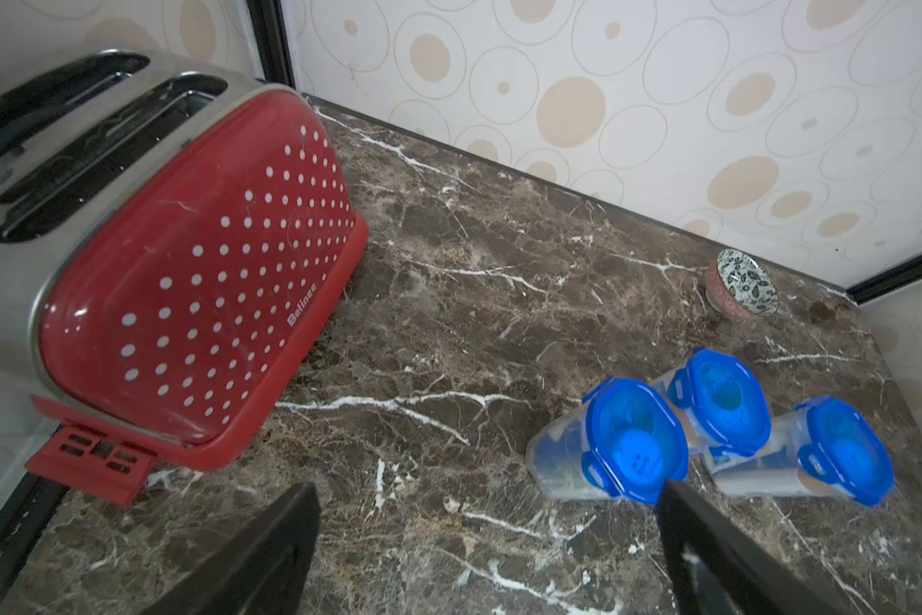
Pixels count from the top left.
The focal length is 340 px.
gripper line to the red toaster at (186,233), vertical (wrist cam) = up 3.4 cm
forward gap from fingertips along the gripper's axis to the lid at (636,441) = 12.6 cm
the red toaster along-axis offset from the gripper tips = 13.2 cm
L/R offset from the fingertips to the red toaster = left 17.3 cm
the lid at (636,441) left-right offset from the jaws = right 11.3 cm
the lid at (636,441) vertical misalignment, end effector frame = down 11.2 cm
